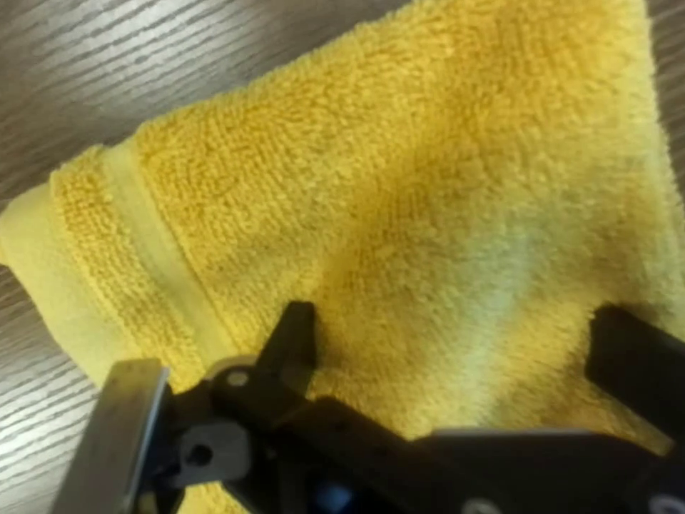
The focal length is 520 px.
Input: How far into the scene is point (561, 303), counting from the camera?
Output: ~14.2 cm.
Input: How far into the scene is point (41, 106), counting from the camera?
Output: ~15.4 cm.
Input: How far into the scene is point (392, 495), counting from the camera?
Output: ~7.5 cm.
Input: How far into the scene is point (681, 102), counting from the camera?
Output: ~13.5 cm.
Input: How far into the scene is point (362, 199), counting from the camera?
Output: ~14.2 cm.
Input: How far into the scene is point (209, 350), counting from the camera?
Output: ~15.3 cm.
